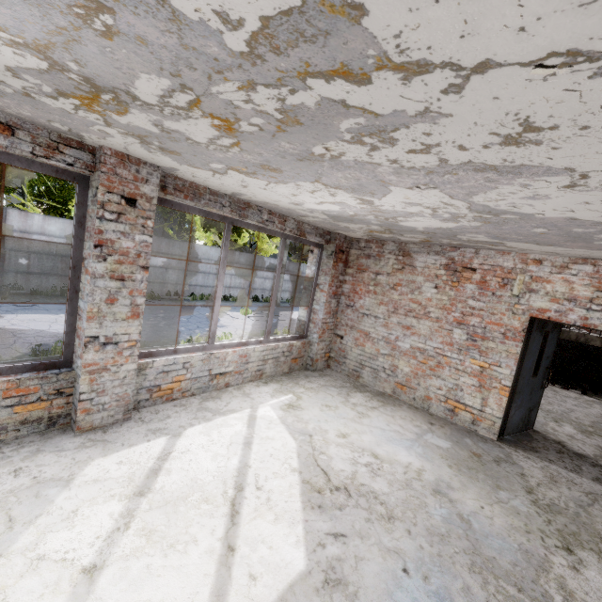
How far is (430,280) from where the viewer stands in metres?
5.91

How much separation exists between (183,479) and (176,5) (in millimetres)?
3602

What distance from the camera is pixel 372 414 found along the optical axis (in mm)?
5324

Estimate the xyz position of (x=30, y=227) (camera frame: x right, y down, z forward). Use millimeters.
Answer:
(-12494, -3411, 13906)

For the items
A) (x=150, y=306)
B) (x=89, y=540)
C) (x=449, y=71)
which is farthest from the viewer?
(x=150, y=306)

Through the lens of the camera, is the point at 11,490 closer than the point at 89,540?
No

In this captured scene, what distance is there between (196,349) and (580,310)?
593 centimetres

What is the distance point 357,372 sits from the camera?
6.86m

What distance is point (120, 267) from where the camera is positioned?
345cm

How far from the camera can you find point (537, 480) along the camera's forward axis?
4.21 m

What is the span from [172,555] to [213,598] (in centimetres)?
46

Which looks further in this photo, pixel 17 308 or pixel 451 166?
pixel 17 308

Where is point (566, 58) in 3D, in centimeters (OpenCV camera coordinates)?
(91, -83, 103)

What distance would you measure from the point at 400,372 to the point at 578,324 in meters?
2.95

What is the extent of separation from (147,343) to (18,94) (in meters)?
8.66

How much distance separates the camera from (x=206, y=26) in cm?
118

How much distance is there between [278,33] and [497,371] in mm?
5770

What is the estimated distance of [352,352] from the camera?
6.97m

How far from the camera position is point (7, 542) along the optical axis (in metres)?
2.20

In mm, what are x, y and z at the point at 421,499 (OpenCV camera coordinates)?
(1375, 2252, 3424)

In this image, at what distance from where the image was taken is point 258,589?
7.18 feet

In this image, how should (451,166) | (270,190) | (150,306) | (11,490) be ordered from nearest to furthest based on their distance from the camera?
1. (451,166)
2. (11,490)
3. (270,190)
4. (150,306)

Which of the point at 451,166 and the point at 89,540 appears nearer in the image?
the point at 451,166
